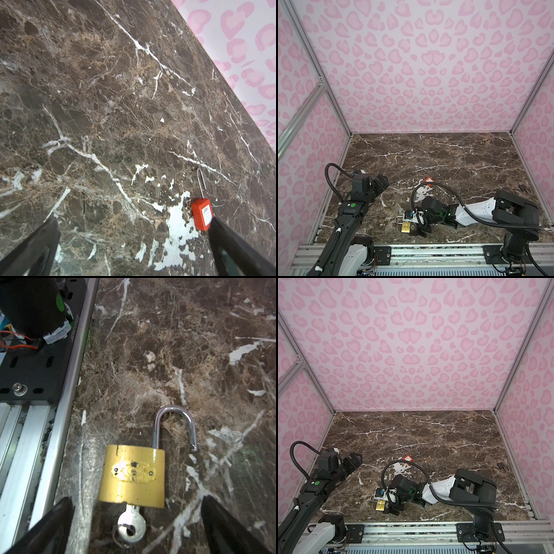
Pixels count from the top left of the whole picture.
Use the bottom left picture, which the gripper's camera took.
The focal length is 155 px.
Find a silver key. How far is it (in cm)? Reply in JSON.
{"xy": [131, 524], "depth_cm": 10.9}
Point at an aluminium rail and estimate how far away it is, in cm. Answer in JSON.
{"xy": [50, 445], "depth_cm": 14.2}
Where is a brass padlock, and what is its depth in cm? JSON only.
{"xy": [131, 474], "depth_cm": 11.2}
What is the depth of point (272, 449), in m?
0.133
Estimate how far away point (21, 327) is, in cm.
15.8
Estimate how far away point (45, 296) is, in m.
0.148
